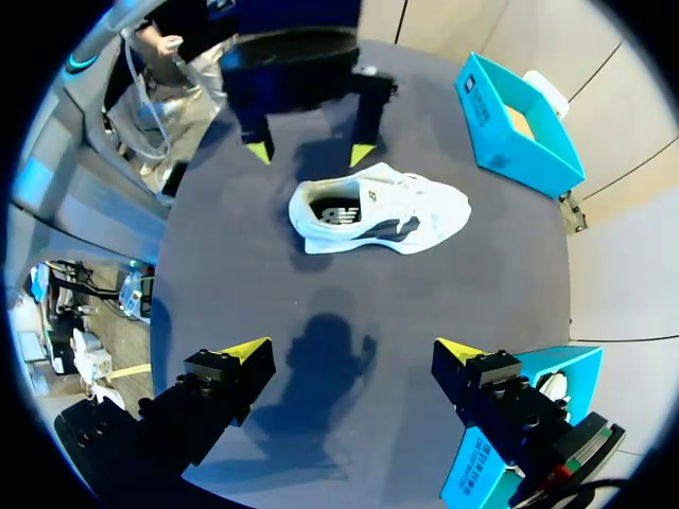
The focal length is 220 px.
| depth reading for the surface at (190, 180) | 36 cm |
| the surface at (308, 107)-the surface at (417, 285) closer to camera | the surface at (308, 107) |
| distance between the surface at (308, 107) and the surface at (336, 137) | 37 cm |
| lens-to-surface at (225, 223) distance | 35 cm |
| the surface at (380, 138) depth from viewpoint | 41 cm |
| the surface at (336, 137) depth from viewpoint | 40 cm |
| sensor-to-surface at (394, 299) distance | 35 cm |
